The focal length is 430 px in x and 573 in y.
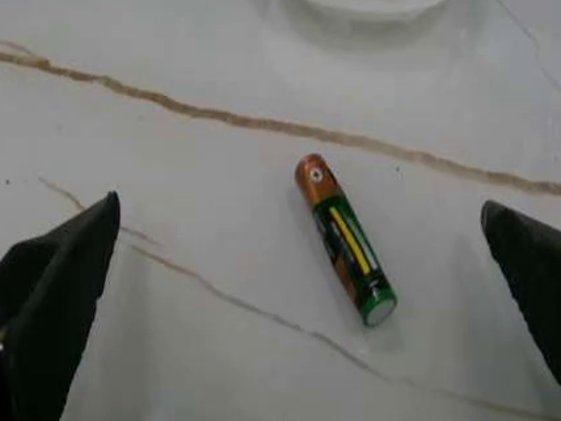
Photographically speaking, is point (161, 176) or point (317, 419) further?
point (161, 176)

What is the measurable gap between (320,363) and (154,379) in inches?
1.66

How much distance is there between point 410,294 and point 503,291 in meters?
0.025

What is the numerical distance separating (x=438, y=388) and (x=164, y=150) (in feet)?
0.336

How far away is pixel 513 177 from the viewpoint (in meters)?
0.142

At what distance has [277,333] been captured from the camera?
4.44 inches

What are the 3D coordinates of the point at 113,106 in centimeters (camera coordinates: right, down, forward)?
(-6.5, -3.0, 16.1)

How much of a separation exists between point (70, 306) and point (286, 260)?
0.059 metres

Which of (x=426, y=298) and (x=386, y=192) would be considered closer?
(x=426, y=298)

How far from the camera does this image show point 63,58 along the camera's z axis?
178 mm

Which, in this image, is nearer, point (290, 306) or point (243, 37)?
point (290, 306)

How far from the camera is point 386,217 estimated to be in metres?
0.133

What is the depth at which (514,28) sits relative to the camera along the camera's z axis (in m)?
0.188

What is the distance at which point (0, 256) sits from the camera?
0.124 meters

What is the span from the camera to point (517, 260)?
10.5 cm

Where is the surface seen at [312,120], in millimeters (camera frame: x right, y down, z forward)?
(12, -25, 157)

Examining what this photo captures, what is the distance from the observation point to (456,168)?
144 millimetres

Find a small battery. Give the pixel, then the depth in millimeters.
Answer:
[348,240], 116 millimeters
